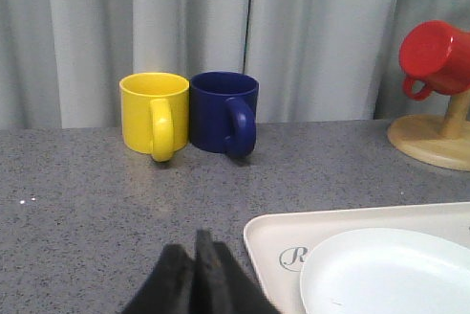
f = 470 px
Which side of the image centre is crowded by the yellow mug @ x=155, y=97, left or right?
left
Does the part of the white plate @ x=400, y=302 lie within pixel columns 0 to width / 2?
no
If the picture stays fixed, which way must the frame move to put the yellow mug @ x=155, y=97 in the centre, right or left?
left
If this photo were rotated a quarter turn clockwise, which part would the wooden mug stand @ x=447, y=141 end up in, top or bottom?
bottom
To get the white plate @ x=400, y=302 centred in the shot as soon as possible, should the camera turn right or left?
right
